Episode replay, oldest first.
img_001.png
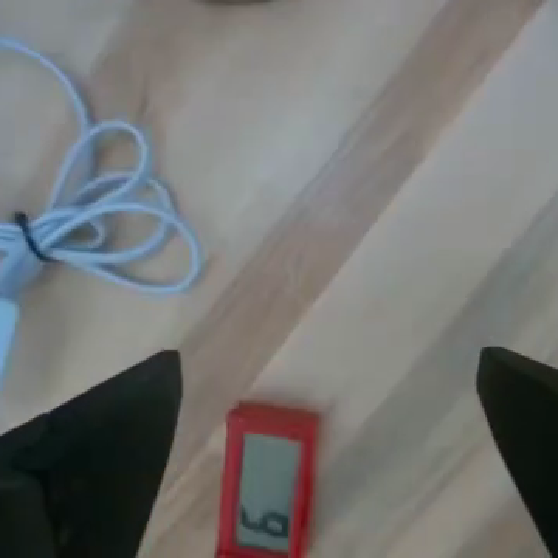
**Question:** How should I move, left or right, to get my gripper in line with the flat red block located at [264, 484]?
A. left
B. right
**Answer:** A

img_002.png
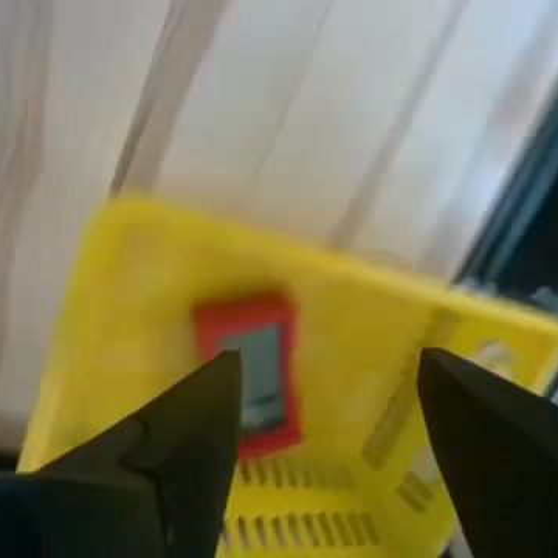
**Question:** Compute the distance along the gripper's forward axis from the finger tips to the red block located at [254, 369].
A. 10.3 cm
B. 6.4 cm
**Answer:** B

